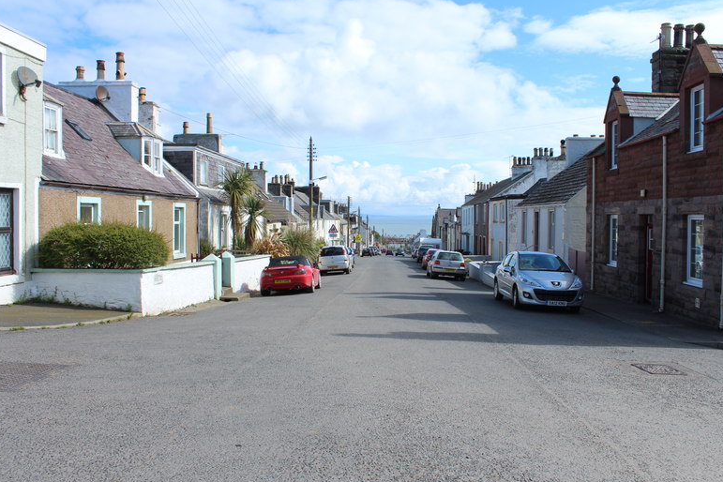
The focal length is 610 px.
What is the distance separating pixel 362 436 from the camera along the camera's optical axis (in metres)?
5.27

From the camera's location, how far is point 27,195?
1389 cm

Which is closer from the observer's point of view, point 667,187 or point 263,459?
point 263,459

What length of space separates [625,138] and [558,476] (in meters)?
16.8

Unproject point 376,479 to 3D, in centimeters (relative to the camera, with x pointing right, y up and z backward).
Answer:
(11, -171, -437)

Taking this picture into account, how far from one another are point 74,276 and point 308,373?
8.40m

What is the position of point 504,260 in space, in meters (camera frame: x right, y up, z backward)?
(4.50, -0.60, -19.12)

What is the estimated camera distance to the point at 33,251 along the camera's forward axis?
13940mm

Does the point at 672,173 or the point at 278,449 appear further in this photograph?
the point at 672,173

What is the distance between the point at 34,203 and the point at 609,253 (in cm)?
1722

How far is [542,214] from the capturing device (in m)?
30.8

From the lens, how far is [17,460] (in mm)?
4663

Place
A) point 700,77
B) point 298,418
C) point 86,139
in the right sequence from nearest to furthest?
1. point 298,418
2. point 700,77
3. point 86,139

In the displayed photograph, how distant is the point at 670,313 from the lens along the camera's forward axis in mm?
15314

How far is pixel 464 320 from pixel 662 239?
6084 mm

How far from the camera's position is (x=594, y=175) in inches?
839

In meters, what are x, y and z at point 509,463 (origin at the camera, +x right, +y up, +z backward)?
(1.14, -1.71, -4.68)

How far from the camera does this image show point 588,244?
22.0 m

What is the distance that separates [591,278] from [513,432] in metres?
17.7

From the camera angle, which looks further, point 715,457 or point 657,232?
point 657,232

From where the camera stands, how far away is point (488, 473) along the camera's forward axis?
4.49 metres

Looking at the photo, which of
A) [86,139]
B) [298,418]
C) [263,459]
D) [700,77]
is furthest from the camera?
[86,139]

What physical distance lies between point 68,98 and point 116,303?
11722mm
